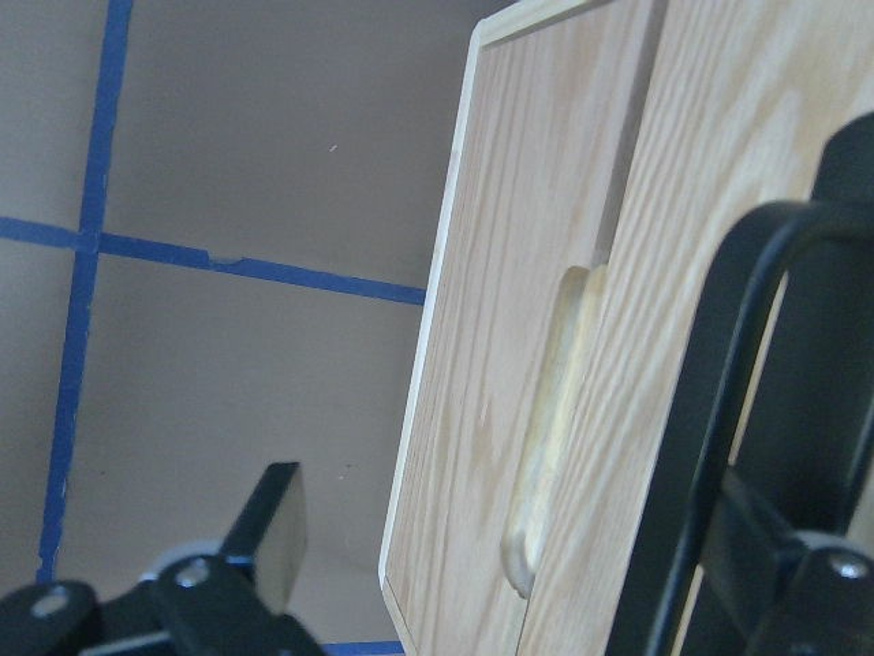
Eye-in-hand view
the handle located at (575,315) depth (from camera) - 22.4 cm.
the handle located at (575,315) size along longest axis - 12.2 cm.
